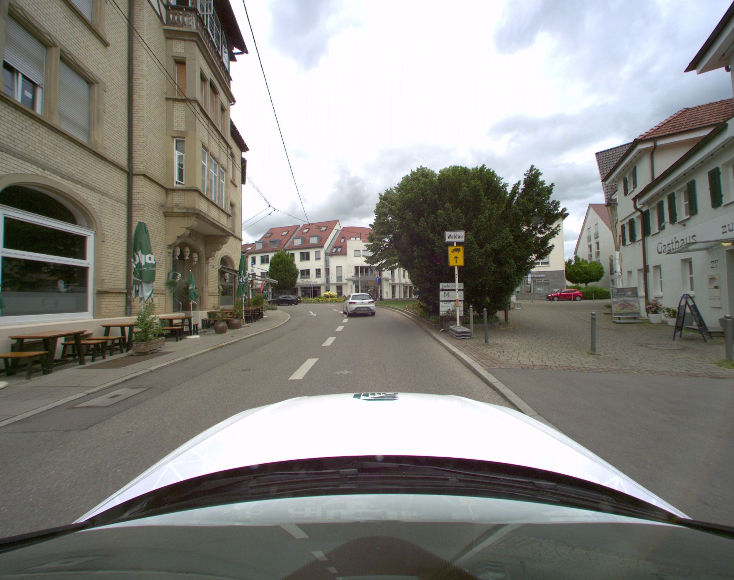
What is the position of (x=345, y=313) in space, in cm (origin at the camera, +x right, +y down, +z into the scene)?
(-189, 176, 1918)

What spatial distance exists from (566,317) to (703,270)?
19.5 ft

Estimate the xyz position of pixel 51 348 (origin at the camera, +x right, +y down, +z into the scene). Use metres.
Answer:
(-7.24, 1.34, 6.21)

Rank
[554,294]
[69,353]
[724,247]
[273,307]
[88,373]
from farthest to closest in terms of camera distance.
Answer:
[554,294]
[273,307]
[724,247]
[69,353]
[88,373]

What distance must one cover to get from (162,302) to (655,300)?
2018 cm

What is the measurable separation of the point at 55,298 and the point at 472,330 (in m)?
10.7

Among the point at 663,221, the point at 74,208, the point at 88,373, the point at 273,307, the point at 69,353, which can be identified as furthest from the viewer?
the point at 273,307

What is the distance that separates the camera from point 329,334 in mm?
9968

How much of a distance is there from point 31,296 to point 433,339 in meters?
9.69

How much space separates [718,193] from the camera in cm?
818

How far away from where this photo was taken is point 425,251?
33.7 ft

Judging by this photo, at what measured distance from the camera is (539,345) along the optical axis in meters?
6.67

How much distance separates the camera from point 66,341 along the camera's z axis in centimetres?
651

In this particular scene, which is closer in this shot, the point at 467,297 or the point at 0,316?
the point at 0,316

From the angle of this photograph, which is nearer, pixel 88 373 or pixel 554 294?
pixel 88 373

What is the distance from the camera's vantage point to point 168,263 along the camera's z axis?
33.3ft

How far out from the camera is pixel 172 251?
10.3m

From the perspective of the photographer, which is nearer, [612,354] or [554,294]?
[612,354]

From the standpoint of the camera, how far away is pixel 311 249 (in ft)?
165

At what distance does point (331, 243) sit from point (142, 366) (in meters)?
47.2

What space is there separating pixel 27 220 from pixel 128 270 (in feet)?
9.26

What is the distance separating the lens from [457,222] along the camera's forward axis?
34.6ft

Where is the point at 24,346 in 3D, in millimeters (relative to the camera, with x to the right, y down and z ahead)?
(-7116, 1166, 5617)
